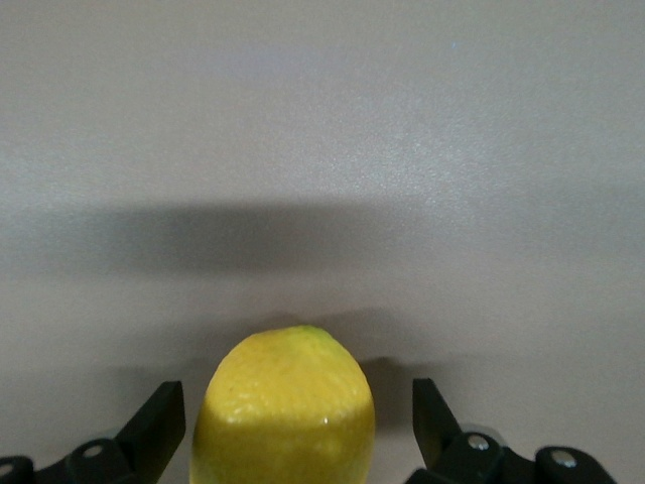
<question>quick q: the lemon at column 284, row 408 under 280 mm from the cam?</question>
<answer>yes</answer>
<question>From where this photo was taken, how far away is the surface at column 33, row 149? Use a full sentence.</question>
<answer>The distance from the camera to the surface at column 33, row 149 is 161 mm.</answer>
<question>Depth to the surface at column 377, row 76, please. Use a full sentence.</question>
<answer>From the viewpoint of this photo, the surface at column 377, row 76 is 156 mm away.</answer>
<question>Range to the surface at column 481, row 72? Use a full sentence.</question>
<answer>From the viewpoint of this photo, the surface at column 481, row 72 is 155 mm away.</answer>
